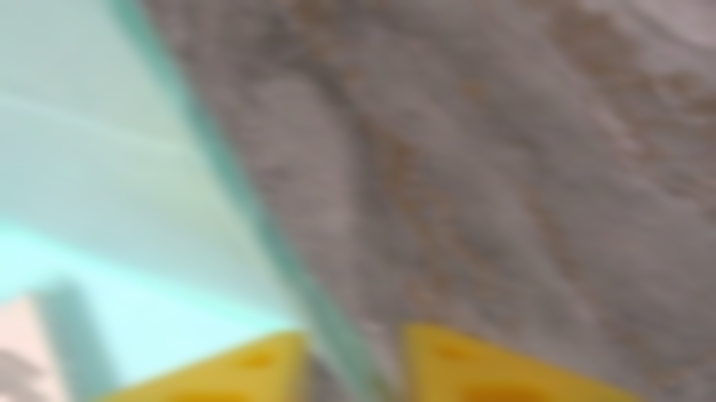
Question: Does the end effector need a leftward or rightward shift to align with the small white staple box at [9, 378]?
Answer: left

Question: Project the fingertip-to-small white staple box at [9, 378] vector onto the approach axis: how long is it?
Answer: around 0.060 metres

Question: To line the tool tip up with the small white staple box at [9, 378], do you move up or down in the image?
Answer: down

